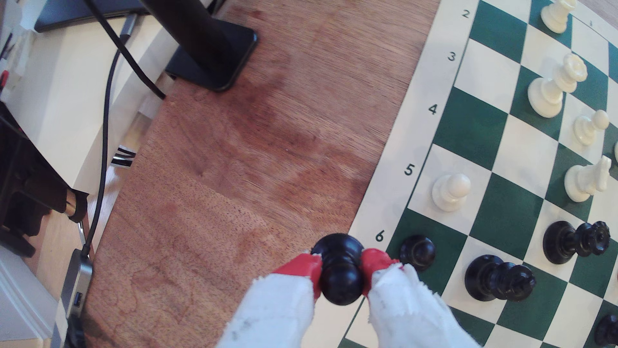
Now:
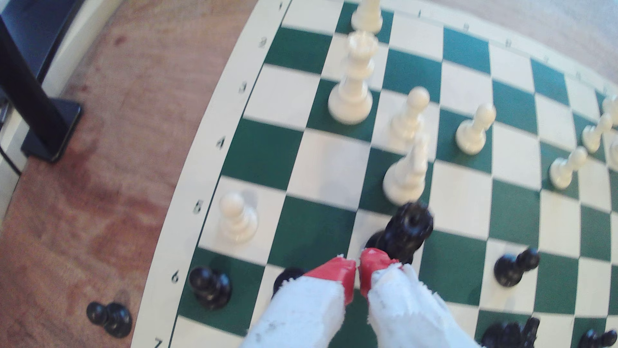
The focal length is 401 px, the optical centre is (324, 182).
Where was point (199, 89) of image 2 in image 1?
[408, 46]
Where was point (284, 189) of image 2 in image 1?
[490, 168]
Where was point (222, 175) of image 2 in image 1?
[434, 143]
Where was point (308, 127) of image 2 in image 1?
[511, 112]
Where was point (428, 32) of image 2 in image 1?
[598, 44]
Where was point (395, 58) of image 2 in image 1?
hidden
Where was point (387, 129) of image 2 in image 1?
[570, 130]
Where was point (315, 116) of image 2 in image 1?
[517, 102]
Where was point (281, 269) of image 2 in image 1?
[479, 241]
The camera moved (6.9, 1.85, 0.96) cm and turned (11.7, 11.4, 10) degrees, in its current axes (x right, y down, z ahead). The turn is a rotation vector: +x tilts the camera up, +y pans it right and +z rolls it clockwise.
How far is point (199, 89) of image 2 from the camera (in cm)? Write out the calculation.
Same point in image 1: (408, 46)
Lens distortion: too large to triangulate
Depth ≈ 22.3 cm
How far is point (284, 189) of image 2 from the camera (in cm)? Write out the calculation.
Same point in image 1: (490, 168)
Lens distortion: too large to triangulate
Depth ≈ 20.0 cm
